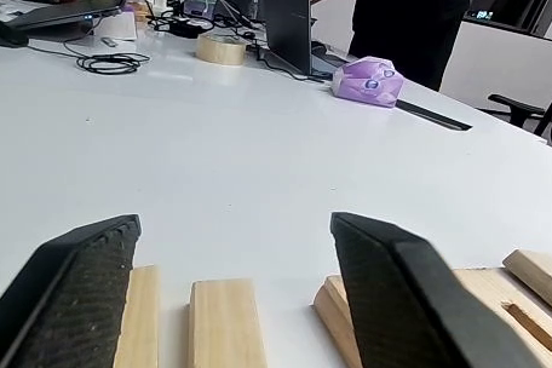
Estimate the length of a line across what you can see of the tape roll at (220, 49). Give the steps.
Actual span ≈ 10.8 cm
Edges: (196, 47), (244, 52)
Span in the image = √((244 − 196)² + (52 − 47)²) = 48 px
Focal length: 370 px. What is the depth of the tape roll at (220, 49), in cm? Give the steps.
Depth = focal length × actual span ÷ span in the image = 370 × 10.8 ÷ 48 = 83.3 cm
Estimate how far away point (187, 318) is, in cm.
20.1
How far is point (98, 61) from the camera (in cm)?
63.9
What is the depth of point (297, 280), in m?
0.245
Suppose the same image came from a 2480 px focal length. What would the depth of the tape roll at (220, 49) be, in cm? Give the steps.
Depth = focal length × actual span ÷ span in the image = 2480 × 10.8 ÷ 48 = 558.0 cm
